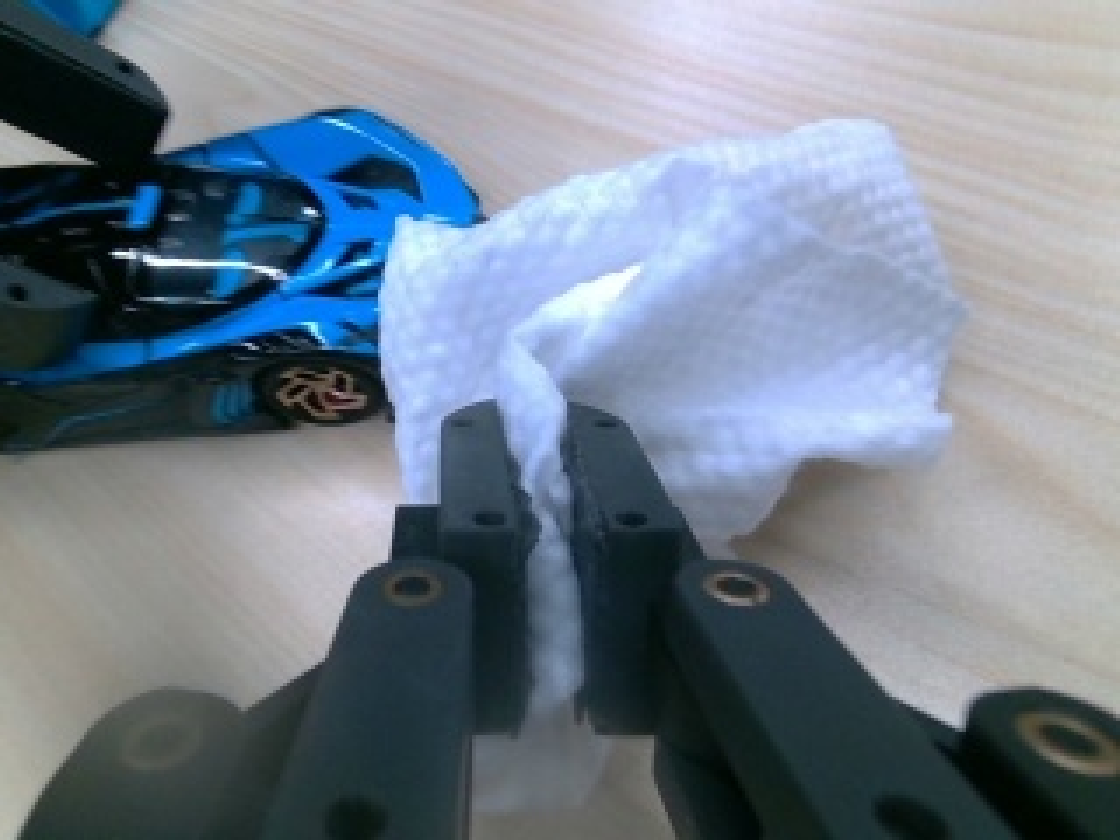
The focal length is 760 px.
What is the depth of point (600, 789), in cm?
9.9
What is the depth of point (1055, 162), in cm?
14.5
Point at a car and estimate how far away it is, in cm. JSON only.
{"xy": [222, 246], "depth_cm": 14.7}
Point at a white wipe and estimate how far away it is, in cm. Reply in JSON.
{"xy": [705, 292], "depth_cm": 8.8}
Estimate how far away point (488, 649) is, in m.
0.070
